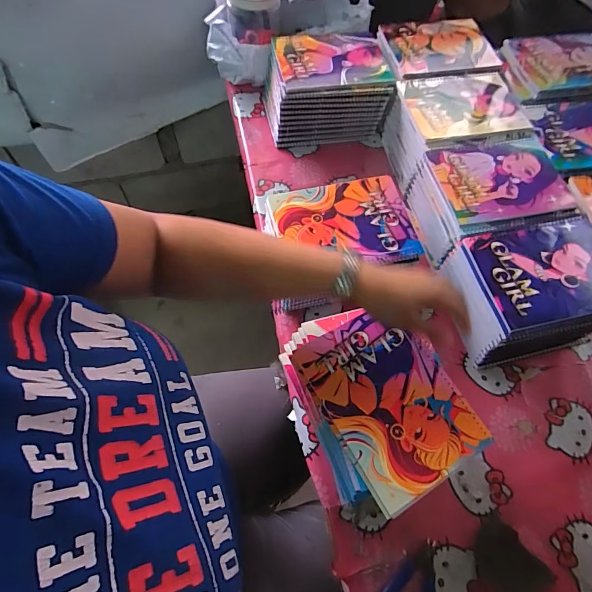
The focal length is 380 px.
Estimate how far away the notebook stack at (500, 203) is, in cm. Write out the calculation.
Edges: (413, 224), (556, 169)
Real span ≈ 25.6 cm
Span in the image = √((556 - 413)² + (224 - 169)²) = 153 px
Distance = focal length × real span / span in the image = 380 × 25.6 / 153 = 63.6 cm
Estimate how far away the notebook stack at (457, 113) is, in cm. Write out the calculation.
Edges: (383, 133), (523, 111)
Real span ≈ 26.0 cm
Span in the image = √((523 - 383)² + (133 - 111)²) = 142 px
Distance = focal length × real span / span in the image = 380 × 26.0 / 142 = 69.6 cm
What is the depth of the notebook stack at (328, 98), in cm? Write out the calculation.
Edges: (264, 92), (394, 92)
Real span ≈ 25.3 cm
Span in the image = 394 - 264 = 130 px
Distance = focal length × real span / span in the image = 380 × 25.3 / 130 = 74.0 cm
